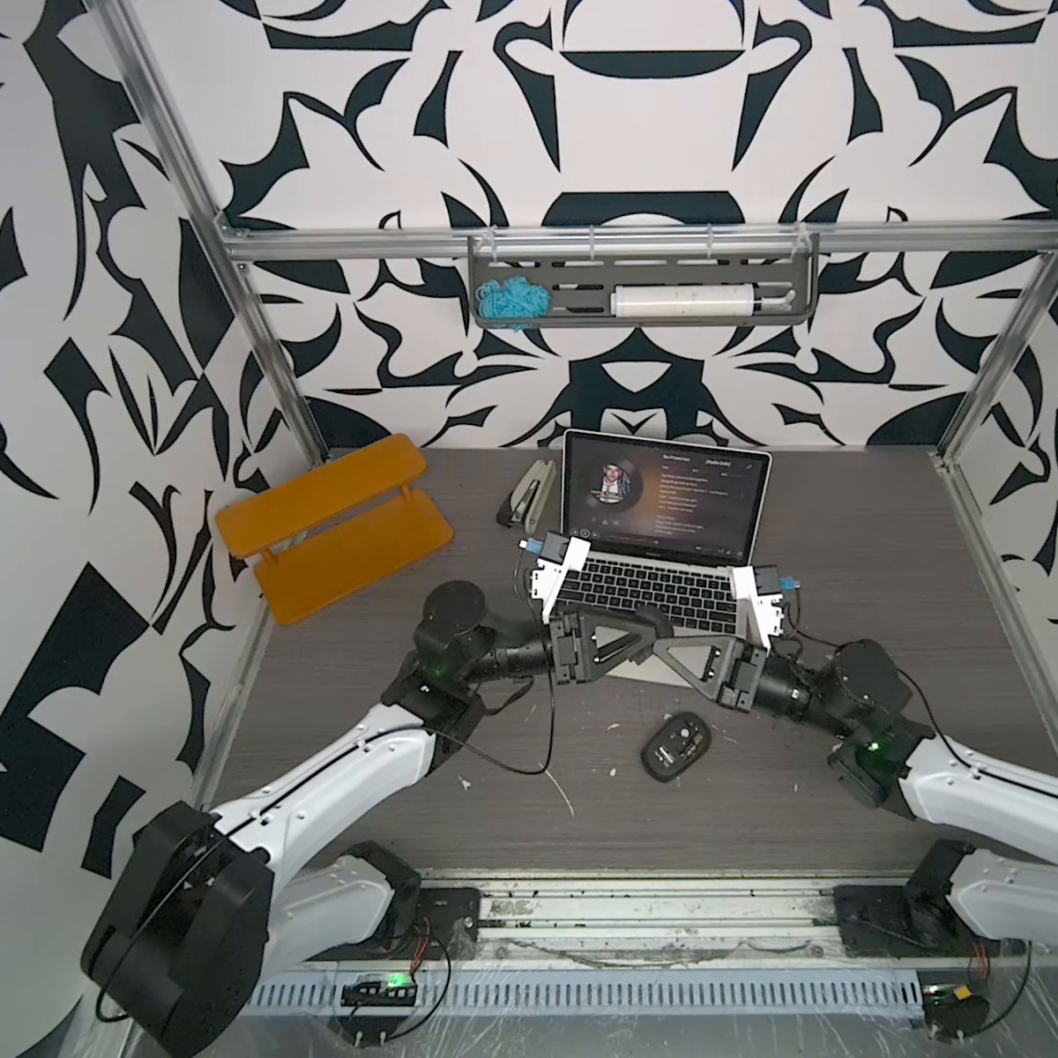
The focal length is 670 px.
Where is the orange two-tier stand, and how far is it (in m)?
(322, 531), 1.091 m
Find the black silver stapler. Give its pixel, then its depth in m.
(527, 504), 1.103 m
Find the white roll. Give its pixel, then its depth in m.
(686, 300), 0.909 m
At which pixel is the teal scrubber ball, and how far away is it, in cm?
(517, 300), 92.0 cm
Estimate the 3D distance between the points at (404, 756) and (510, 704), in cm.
14.5
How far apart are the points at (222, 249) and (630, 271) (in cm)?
57.0
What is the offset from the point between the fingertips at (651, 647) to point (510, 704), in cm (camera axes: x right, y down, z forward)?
-14.2, 5.9, 0.7
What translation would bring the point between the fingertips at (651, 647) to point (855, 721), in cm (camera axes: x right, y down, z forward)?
17.9, 5.2, -7.3
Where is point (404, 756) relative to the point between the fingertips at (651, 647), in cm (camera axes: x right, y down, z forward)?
-21.5, 6.7, -11.8
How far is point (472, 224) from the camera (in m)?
0.93
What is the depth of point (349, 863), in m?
0.64
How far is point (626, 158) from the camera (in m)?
0.87
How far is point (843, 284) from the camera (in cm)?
99.5
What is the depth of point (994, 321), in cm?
105.6
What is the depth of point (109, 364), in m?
0.75
